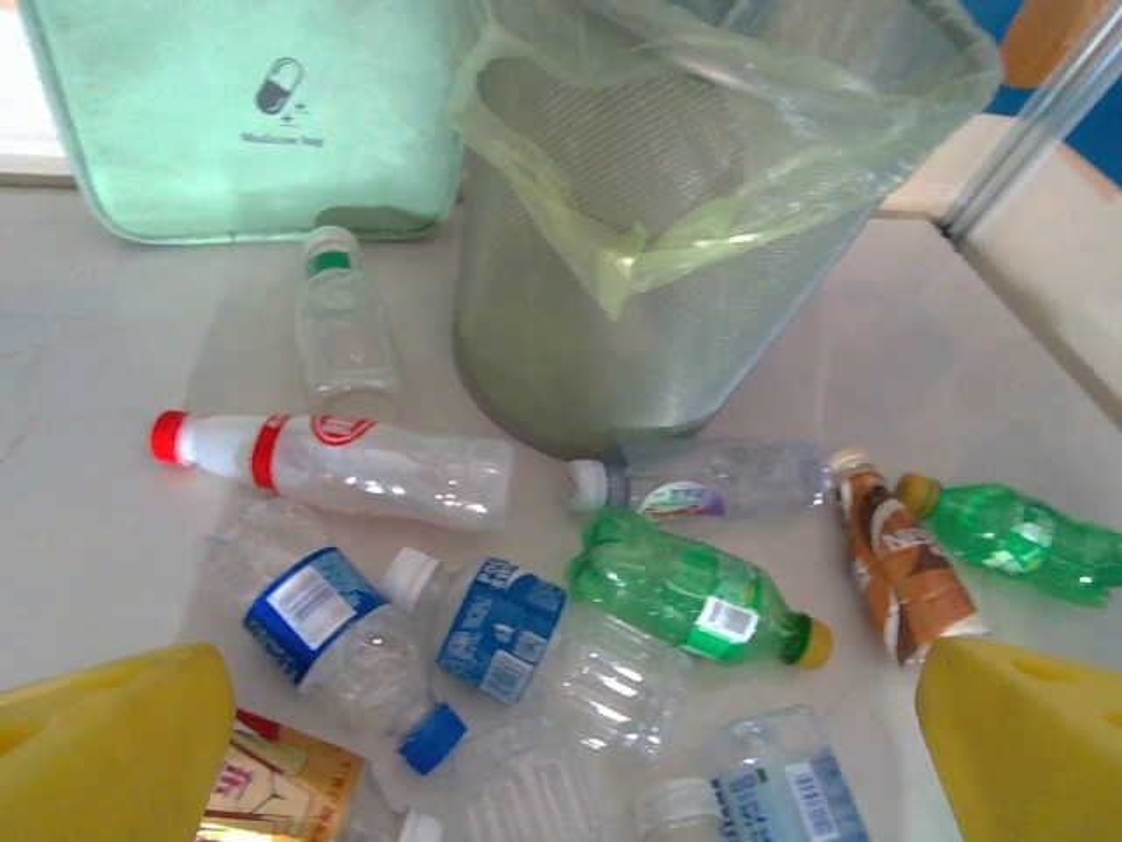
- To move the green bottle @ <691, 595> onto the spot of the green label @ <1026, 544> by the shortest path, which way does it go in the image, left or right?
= right
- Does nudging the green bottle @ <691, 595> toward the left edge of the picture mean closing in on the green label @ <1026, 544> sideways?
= no
